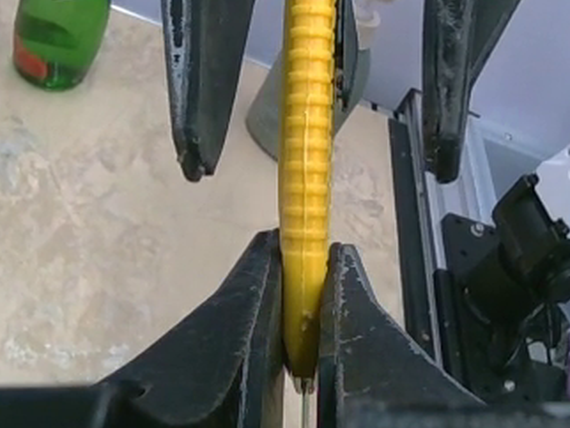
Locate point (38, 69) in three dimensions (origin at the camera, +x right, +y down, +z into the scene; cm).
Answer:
(-20.2, -12.0, 57.6)

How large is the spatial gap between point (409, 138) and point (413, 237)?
0.15 metres

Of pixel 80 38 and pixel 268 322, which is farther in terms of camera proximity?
pixel 80 38

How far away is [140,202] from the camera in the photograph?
0.56 metres

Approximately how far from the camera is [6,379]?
44.0 centimetres

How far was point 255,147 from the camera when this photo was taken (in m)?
0.66

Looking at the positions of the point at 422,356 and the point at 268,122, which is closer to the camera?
the point at 422,356

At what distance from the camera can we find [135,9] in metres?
0.75

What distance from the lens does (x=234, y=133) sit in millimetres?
657

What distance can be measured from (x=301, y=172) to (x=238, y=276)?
0.02m

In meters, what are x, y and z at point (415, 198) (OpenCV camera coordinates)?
(0.135, -0.016, 0.709)

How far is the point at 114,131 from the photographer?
597 mm

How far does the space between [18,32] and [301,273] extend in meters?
0.51

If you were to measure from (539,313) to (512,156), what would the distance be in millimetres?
277

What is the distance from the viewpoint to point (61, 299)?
0.48m

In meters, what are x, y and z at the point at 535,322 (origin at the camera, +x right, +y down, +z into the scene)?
(0.228, 0.099, 0.622)

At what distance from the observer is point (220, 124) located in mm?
133

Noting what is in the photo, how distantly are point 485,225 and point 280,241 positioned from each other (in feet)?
2.03

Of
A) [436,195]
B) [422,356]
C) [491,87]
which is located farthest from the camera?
[491,87]

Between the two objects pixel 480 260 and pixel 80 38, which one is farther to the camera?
pixel 480 260

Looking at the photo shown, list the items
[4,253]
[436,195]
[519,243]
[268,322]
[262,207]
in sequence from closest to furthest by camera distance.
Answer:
[268,322] → [4,253] → [519,243] → [262,207] → [436,195]

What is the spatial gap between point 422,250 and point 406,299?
0.223ft

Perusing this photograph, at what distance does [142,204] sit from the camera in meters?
0.56
